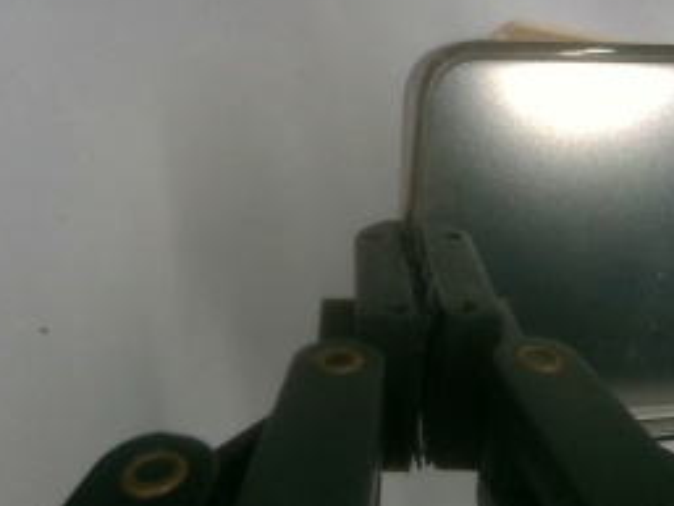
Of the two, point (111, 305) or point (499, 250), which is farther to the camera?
point (111, 305)

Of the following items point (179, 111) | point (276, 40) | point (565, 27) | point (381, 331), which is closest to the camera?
point (381, 331)

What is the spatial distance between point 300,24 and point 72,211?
0.105 m

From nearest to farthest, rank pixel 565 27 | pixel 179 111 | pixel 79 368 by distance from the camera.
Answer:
pixel 79 368 < pixel 179 111 < pixel 565 27

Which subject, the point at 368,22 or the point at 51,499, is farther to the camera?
the point at 368,22

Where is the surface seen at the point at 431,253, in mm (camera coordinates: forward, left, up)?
(93, -16, 0)

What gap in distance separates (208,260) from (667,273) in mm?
125

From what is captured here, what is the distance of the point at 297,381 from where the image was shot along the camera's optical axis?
6.8 cm

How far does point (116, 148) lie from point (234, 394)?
81 millimetres

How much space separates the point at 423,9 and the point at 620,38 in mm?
108

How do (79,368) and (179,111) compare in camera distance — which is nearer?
(79,368)

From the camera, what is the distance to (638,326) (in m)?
0.145

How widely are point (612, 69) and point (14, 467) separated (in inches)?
6.55

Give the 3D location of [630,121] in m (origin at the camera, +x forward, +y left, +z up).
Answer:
(0.127, -0.067, 0.030)

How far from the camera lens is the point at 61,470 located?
0.143 meters

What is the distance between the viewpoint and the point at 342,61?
20.8cm

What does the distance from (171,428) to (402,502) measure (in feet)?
0.225

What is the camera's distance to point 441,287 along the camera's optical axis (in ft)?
0.274

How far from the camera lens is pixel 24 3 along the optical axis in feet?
0.576

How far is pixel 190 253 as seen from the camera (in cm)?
16.9

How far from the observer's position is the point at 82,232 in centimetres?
16.1

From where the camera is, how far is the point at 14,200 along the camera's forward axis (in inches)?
6.20

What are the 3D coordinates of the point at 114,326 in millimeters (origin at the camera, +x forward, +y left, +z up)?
(156, 60, -20)
